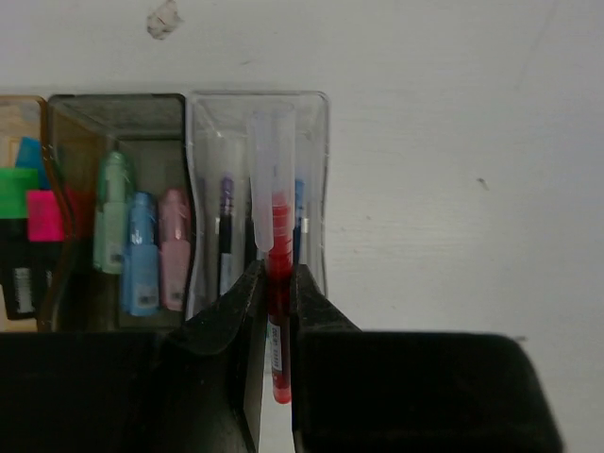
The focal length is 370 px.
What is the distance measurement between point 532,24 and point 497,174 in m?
0.115

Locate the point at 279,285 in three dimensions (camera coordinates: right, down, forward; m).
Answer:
(-0.005, 0.019, 0.130)

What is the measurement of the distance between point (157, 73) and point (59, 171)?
0.347ft

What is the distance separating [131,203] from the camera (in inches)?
10.15

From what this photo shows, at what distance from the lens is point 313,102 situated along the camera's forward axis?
8.58 inches

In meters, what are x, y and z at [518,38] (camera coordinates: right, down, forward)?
(0.167, -0.143, 0.273)

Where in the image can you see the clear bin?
(316,142)

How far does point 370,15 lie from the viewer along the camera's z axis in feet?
0.898

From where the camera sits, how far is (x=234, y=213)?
10.69 inches

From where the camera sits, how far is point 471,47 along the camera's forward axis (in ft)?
0.896

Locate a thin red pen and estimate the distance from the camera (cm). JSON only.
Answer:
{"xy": [279, 222], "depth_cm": 12.5}

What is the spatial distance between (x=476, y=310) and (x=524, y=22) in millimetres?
217

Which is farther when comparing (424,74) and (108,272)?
(424,74)

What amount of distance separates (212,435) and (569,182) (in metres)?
0.310

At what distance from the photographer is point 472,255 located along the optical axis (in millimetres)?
272

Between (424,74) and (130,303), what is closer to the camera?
(130,303)

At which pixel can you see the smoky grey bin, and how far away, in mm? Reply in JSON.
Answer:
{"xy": [114, 111], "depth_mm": 230}

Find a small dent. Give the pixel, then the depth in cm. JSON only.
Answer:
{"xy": [163, 17], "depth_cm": 27.4}

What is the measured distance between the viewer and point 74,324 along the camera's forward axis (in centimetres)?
24.1

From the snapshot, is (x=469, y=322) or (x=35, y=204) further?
(x=469, y=322)

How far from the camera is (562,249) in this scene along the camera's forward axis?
0.892 feet
